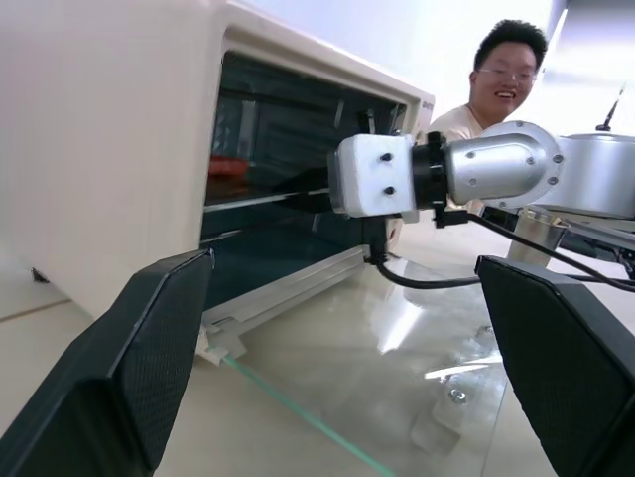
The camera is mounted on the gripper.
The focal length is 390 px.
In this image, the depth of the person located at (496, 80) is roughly 0.95 metres.
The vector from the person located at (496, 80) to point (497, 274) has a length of 1.02 metres.
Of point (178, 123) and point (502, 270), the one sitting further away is point (178, 123).
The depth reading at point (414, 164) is 0.25 metres.
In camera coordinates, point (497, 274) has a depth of 0.09 metres.
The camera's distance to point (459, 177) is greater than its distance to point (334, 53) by 0.03 metres.
